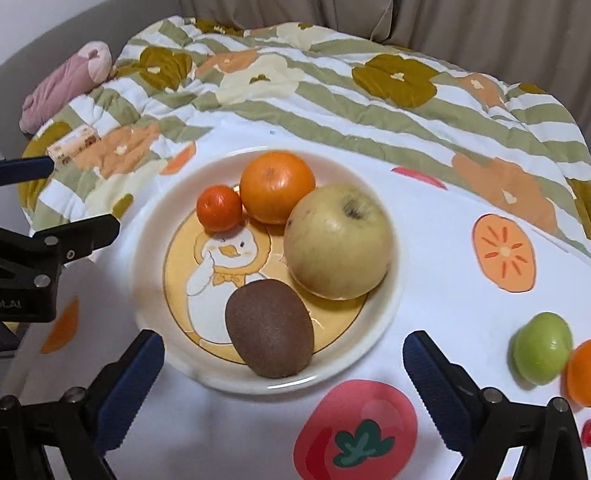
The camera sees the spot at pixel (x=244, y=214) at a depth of 24 centimetres.
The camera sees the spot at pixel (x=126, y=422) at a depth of 6 centimetres.
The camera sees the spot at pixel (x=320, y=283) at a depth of 16 centimetres.
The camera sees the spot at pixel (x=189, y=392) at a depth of 16 centimetres.
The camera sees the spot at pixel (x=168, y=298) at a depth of 20 centimetres.
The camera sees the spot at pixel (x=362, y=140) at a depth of 59 centimetres.
